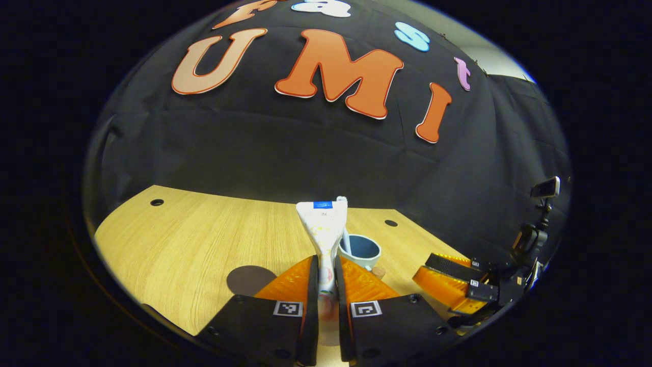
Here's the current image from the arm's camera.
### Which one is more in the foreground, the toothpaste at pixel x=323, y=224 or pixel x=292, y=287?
Pixel x=292, y=287

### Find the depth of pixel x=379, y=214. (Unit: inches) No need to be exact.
About 25 in

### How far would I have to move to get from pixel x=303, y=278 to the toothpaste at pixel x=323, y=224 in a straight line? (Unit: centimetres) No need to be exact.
About 5 cm

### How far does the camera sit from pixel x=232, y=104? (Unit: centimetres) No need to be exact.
About 35 cm

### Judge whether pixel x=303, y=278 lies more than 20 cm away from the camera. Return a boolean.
False

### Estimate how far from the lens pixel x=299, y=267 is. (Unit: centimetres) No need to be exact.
About 11 cm

